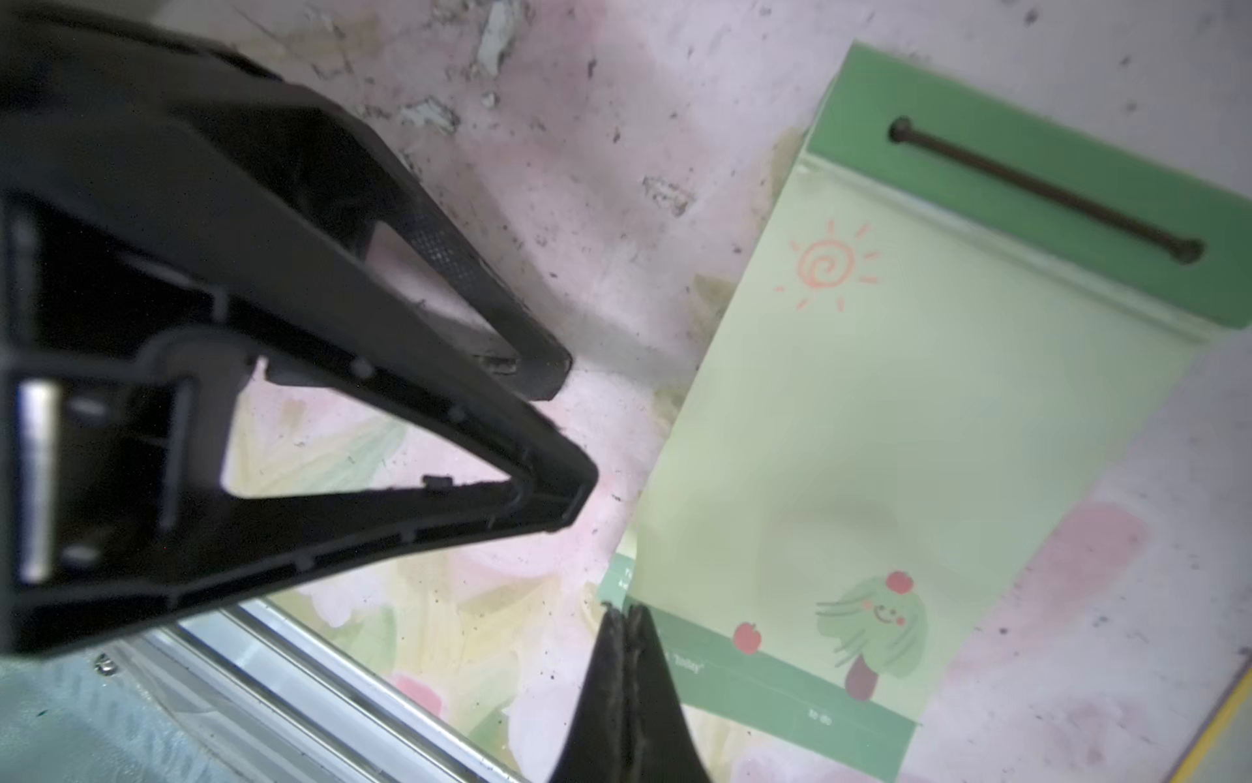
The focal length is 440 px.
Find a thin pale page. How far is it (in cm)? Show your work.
Position in the image: (928, 382)
Opposite edges: (779, 735), (1009, 239)
Apparent span = √((1009 − 779)² + (735 − 239)²) = 547 px
Actual span ≈ 13.2 cm
Depth = focal length × actual span / apparent span = 440 × 13.2 / 547 = 10.6 cm
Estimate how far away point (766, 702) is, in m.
0.126
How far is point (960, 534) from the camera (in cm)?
11.0
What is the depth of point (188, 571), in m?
0.063
